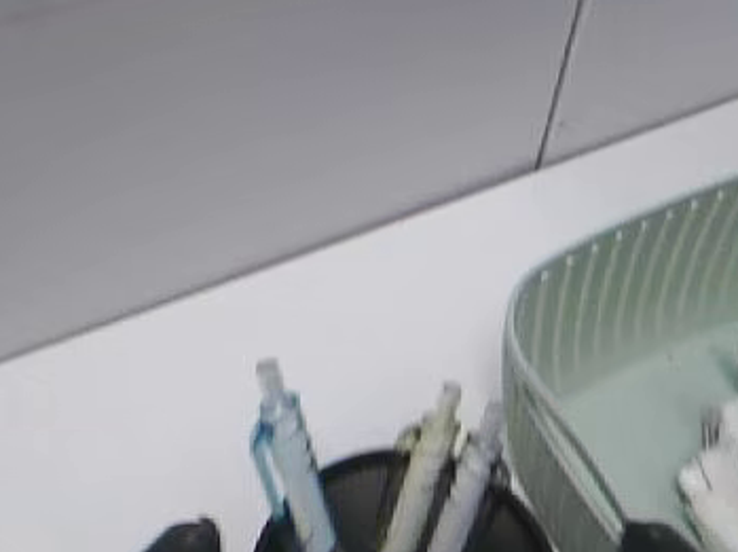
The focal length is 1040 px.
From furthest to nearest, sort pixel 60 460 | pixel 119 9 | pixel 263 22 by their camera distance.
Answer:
pixel 60 460, pixel 263 22, pixel 119 9

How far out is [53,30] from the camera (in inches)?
12.82

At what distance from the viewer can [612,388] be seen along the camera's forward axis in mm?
417

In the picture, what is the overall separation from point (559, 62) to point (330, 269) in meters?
0.135

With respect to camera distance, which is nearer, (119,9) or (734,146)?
(119,9)

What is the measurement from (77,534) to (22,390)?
2.60 inches

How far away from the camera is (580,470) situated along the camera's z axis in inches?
12.70

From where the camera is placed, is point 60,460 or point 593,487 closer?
point 593,487

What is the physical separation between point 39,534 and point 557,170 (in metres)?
0.276

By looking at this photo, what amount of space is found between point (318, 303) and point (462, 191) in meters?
0.101

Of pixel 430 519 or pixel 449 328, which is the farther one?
pixel 449 328

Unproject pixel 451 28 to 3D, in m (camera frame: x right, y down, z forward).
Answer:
(0.032, -0.096, 0.408)

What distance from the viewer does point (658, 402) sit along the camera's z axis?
1.355 feet

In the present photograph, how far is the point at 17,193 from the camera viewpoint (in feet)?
1.225

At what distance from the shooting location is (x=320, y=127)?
419 millimetres

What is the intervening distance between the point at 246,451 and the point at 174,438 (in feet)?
0.093

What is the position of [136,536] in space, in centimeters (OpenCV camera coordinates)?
(-8.5, 9.5, 37.9)

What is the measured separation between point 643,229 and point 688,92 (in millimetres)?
166

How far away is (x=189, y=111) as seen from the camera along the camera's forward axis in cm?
37.8

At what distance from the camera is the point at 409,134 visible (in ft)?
1.469

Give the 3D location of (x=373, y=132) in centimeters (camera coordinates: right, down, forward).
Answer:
(0.2, -6.0, 43.6)

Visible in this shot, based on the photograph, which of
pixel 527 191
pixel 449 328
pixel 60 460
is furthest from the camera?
pixel 527 191

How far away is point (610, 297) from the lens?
0.407 m
